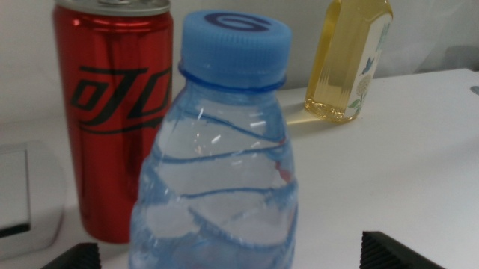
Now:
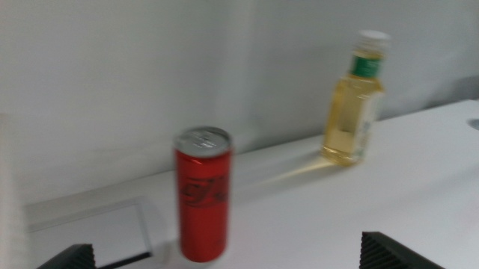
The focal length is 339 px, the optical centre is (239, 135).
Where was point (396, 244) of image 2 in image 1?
on the gripper
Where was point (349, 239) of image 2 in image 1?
[346, 216]
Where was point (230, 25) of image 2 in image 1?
out of view
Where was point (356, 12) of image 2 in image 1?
out of view
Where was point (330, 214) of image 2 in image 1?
[317, 182]
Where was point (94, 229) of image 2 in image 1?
out of view
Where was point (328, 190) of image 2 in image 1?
[313, 150]
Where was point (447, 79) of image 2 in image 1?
[443, 44]
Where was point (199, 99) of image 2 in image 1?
out of view
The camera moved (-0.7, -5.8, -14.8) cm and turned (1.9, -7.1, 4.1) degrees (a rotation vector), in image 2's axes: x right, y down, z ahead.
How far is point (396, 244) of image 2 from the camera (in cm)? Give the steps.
In image 1: it moves with the camera, so can't triangulate
Depth by eye ~ 10.2 cm
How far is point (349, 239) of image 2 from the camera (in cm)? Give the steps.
In image 1: (346, 216)
Lens distortion: small
With the camera's turn undone = (346, 216) rotated by (-1.9, 7.1, -4.1) degrees = (402, 222)
Parallax in x = 402 - 349 = 53 px
Pixels from centre = 402 - 239 = 163 px
Depth = (focal length * move right - pixels from centre * move ahead) / parallax = (339 * (-0.7) - 163 * (-14.8)) / 53 = (-237.3 - (-2412.4)) / 53 = 2175.1 / 53 = 41.0 cm
